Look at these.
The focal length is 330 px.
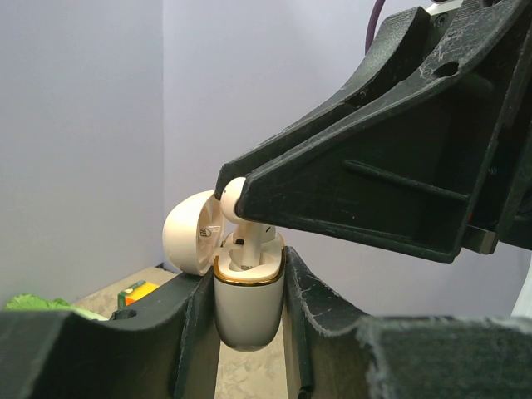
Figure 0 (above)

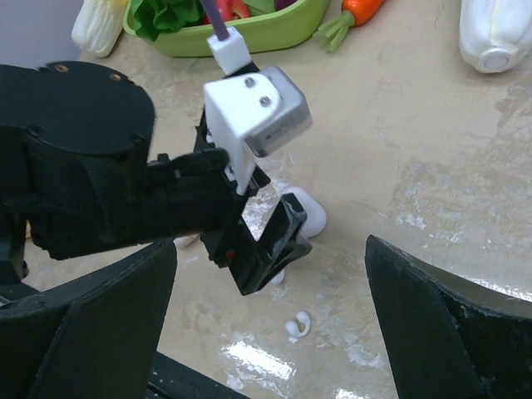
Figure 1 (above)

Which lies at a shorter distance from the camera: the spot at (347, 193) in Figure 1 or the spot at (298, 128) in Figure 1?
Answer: Going with the spot at (298, 128) in Figure 1.
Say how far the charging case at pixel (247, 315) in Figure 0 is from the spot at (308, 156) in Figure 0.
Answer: roughly 5.4 cm
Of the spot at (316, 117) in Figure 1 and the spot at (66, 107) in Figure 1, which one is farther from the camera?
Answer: That's the spot at (316, 117) in Figure 1.
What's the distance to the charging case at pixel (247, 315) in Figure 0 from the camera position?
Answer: About 10.5 cm from the camera.
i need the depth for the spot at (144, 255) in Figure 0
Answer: 89.4 cm or so.
